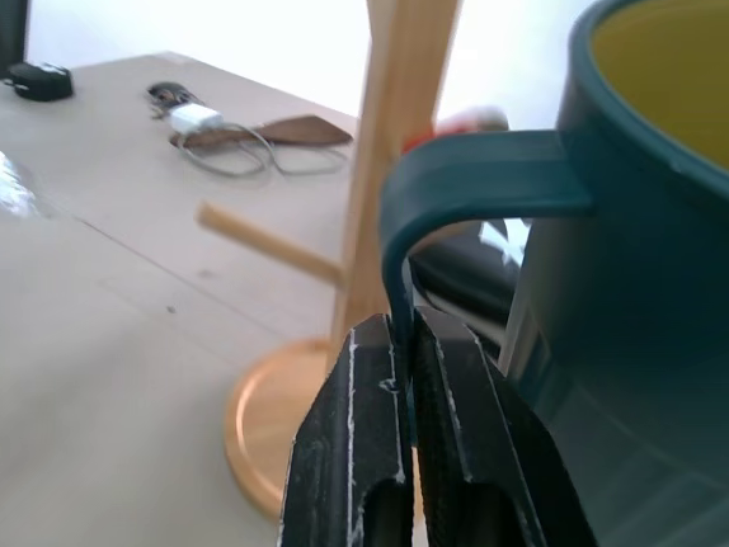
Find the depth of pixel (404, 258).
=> 7.4 centimetres
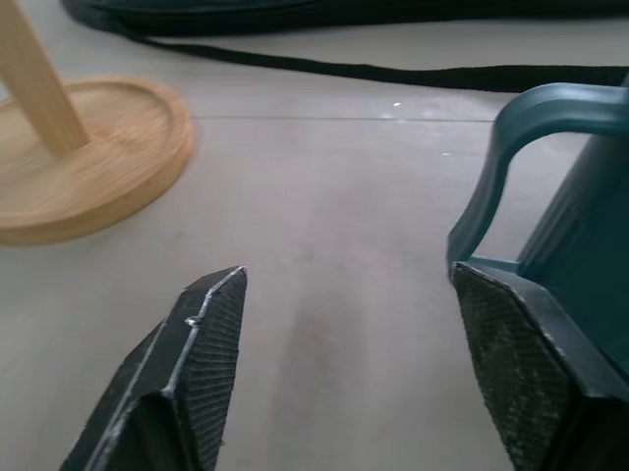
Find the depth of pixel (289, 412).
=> 12.4 centimetres
